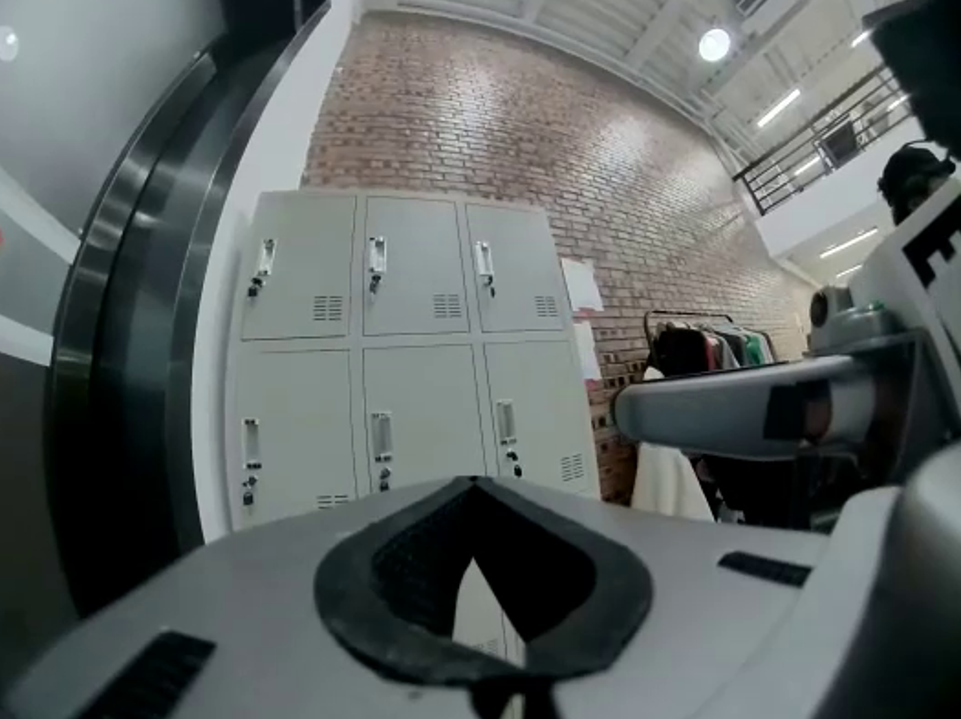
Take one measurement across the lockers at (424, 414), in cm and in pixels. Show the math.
Real size: about 25.3 cm
Edge pixels: (367, 419), (478, 410)
Size in pixels = sqrt((478 - 367)^2 + (419 - 410)^2) = 111 px
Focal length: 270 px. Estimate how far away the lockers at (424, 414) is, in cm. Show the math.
Distance = focal length * real size / size in pixels = 270 * 25.3 / 111 = 61.5 cm
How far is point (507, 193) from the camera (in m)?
1.382
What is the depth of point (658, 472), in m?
0.910
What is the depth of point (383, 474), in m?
0.548
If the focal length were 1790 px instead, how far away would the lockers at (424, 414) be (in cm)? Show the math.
Distance = focal length * real size / size in pixels = 1790 * 25.3 / 111 = 408.0 cm
